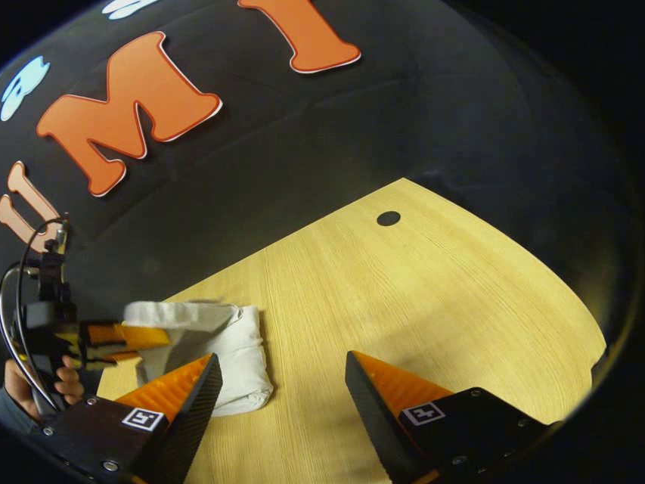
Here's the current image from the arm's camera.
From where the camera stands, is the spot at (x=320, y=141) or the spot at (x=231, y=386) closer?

the spot at (x=231, y=386)

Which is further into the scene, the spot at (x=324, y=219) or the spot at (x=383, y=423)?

the spot at (x=324, y=219)

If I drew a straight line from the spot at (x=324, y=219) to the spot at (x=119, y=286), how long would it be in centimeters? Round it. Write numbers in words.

sixty-eight centimetres

